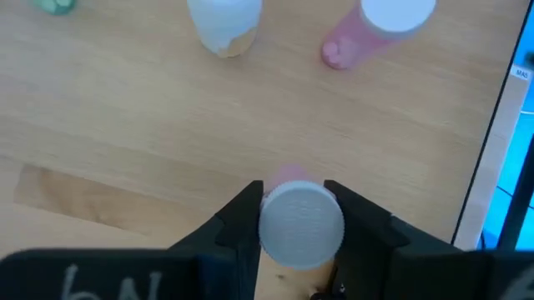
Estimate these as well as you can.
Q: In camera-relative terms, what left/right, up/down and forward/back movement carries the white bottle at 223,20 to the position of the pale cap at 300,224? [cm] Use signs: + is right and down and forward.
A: (+2.8, +7.5, -3.4)
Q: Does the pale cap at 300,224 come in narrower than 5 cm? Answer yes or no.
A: Yes
